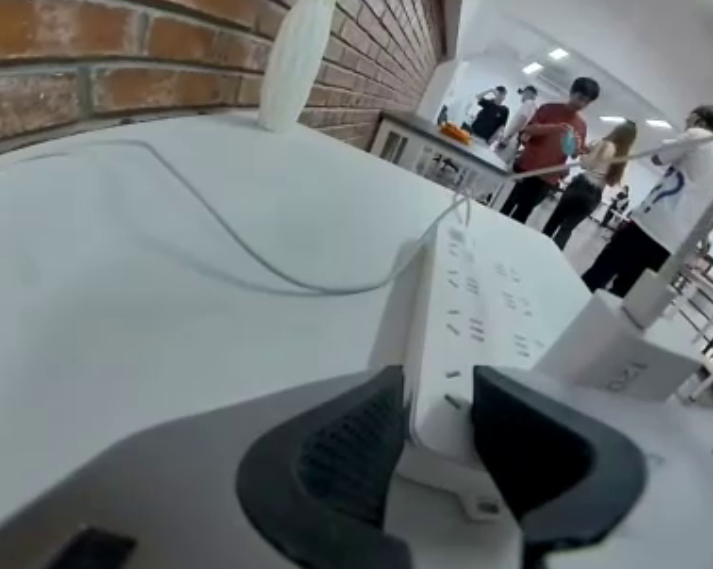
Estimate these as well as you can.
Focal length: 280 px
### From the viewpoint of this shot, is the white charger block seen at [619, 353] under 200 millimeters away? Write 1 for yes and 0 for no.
1

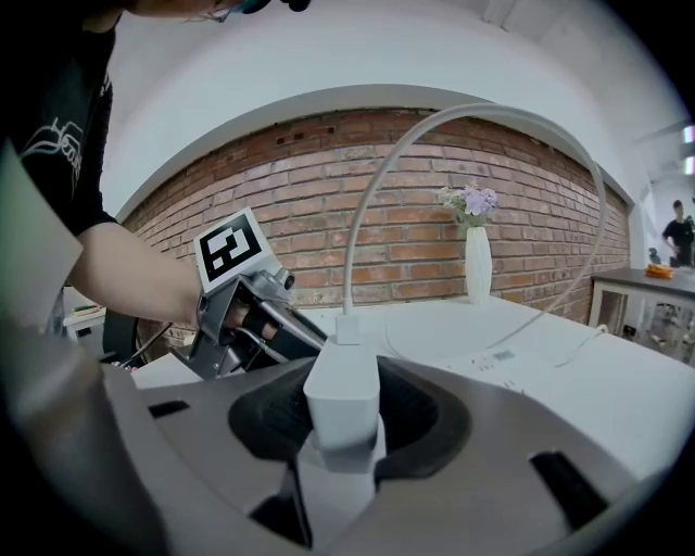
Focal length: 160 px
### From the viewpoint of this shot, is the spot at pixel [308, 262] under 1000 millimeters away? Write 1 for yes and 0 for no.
1

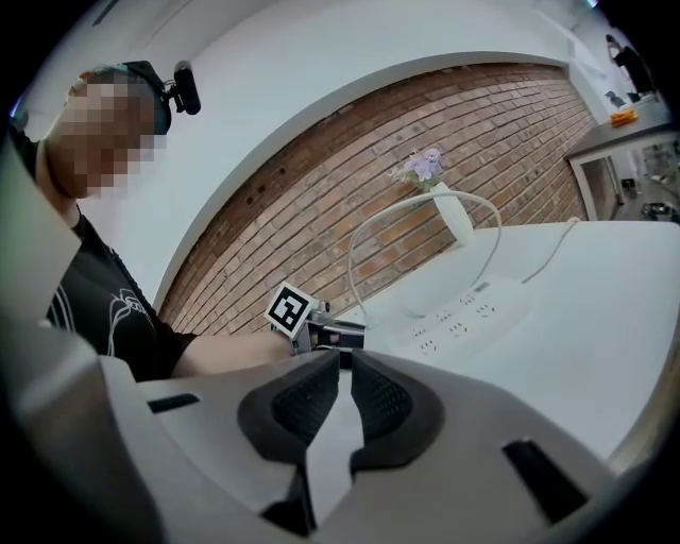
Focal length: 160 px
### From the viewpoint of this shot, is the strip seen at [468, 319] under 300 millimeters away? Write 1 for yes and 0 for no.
1

